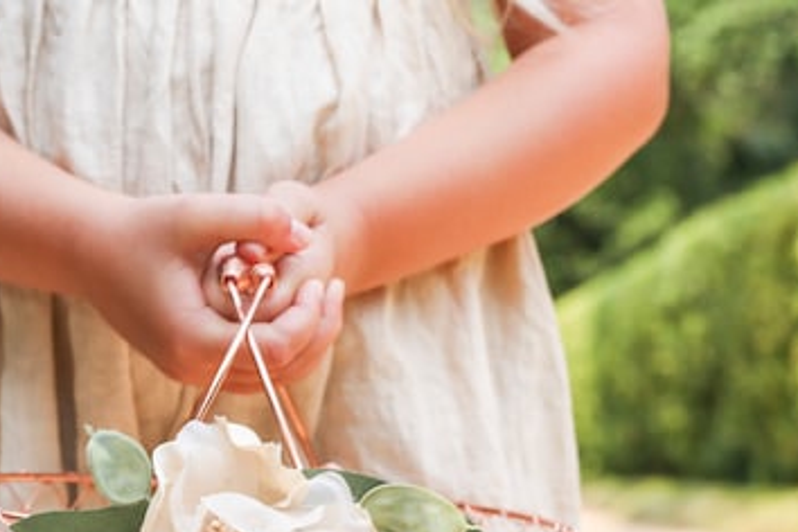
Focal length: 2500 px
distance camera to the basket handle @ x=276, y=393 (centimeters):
88.4
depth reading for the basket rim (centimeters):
95.1
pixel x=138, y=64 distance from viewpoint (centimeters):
102.7
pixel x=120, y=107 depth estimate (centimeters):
102.4
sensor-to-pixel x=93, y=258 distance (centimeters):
95.5
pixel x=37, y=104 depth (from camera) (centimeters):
104.1
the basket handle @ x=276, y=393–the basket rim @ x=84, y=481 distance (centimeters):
10.3
